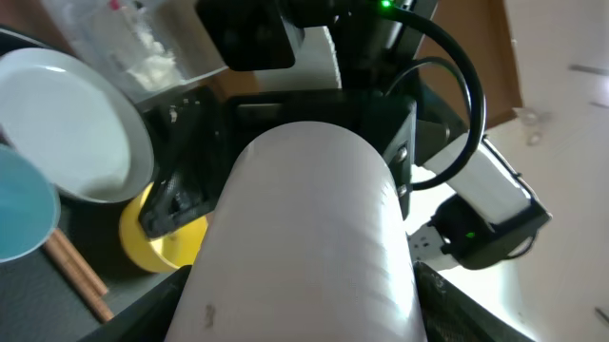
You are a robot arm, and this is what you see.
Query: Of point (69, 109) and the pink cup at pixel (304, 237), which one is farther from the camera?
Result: Point (69, 109).
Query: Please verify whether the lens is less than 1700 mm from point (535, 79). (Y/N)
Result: N.
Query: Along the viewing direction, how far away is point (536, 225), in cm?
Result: 37.6 cm.
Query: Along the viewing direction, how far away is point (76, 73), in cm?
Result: 38.0 cm.
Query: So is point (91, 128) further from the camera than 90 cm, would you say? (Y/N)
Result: N.
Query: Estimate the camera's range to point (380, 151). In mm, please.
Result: 137 mm.
